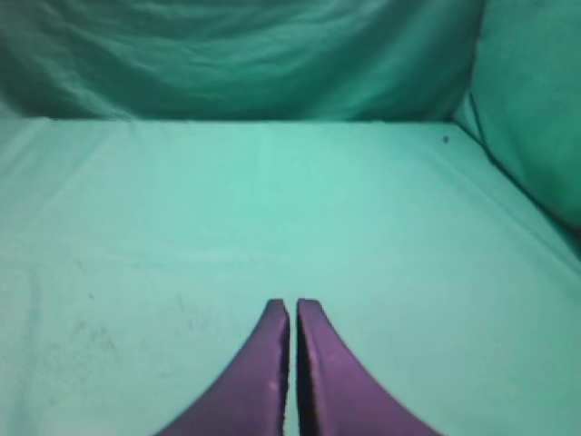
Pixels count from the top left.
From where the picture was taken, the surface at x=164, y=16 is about 0.642 meters away.
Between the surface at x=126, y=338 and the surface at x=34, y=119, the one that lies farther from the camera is the surface at x=34, y=119.
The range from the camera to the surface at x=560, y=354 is 0.322 meters.
